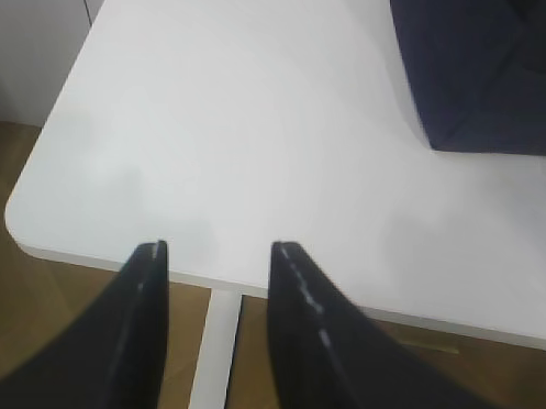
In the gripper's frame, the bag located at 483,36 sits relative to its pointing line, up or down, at 1.9cm up.
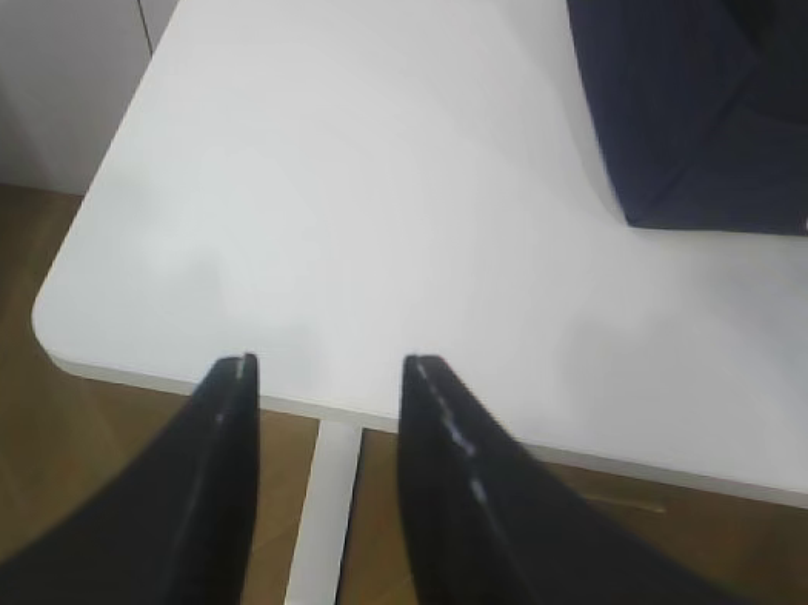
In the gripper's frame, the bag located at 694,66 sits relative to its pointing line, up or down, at 1.8cm up.
